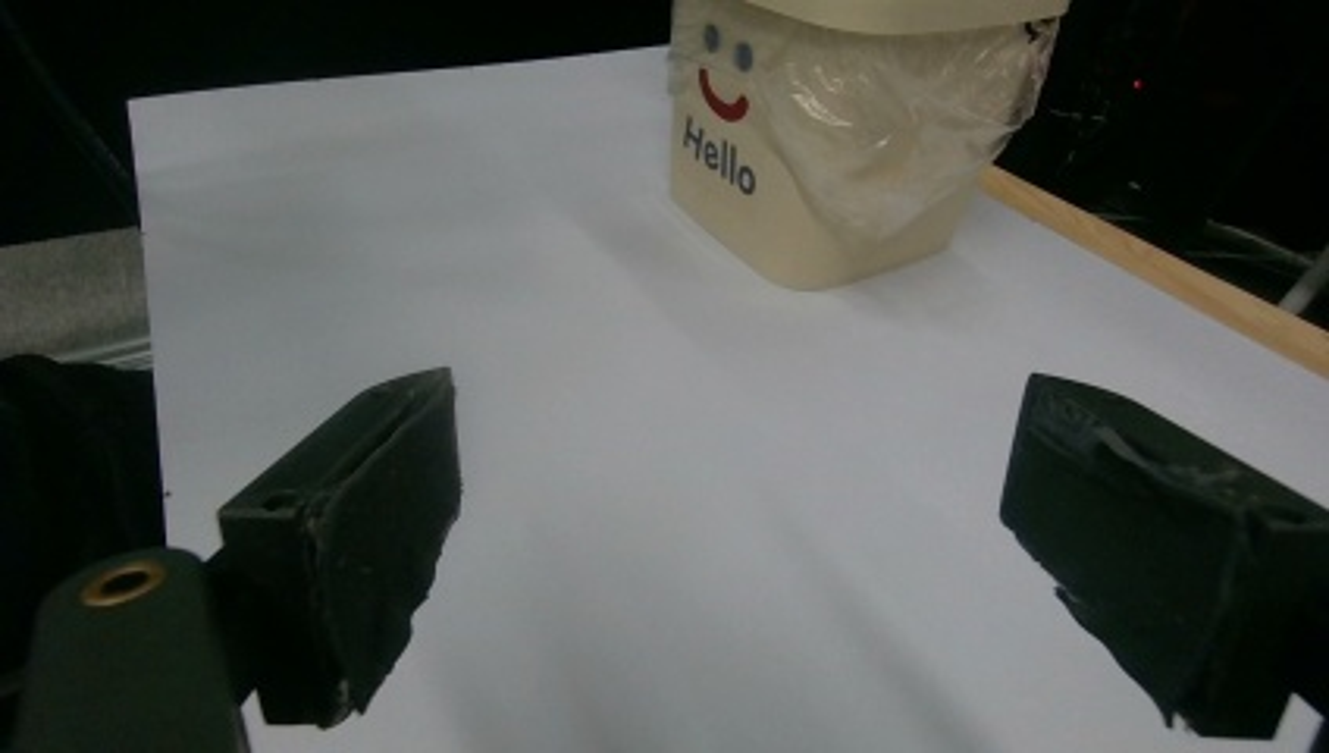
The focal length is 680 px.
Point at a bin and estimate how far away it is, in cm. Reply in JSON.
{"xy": [857, 101], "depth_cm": 29.9}
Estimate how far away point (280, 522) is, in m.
0.06
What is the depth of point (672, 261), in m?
0.38
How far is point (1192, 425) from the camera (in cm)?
30.9
